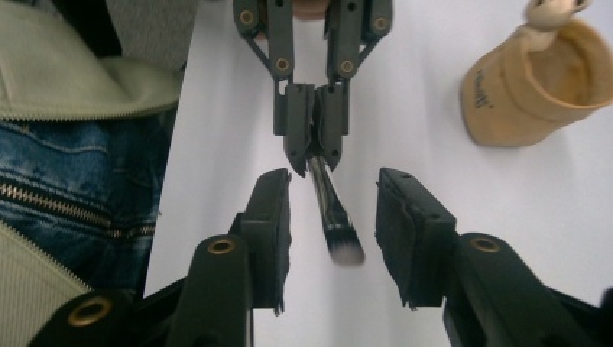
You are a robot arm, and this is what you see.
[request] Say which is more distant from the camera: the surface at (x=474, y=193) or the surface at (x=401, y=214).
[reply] The surface at (x=474, y=193) lies farther out.
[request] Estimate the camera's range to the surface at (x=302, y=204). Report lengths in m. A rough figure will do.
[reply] The depth is 0.24 m.
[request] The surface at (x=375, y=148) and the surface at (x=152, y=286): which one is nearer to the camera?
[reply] The surface at (x=152, y=286) is closer to the camera.
